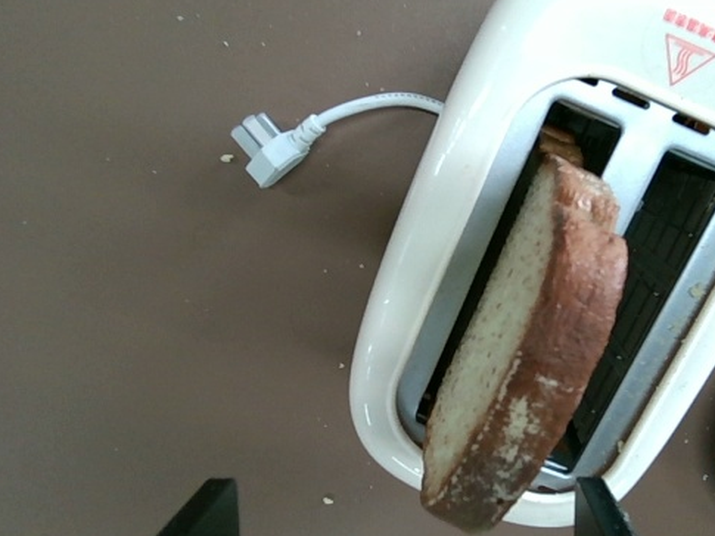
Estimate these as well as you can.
Suppose wrapping paper unrolled sideways across the frame reached the toaster at [640, 40] first and the slice at [532, 345] second. Which edge, left or right, did it start at?
right
After a 180-degree roll of the camera about its lens axis, is the slice at [532, 345] pictured to the left or right of the toaster at [640, 40]?
right
Sweeping your gaze up the frame from its lower edge, which would you notice first, the toaster at [640, 40] or the slice at [532, 345]?
the slice
If you crop this photo from the top edge downward, is the toaster at [640, 40] the last of the two to be cut away, compared with the slice at [532, 345]?
no
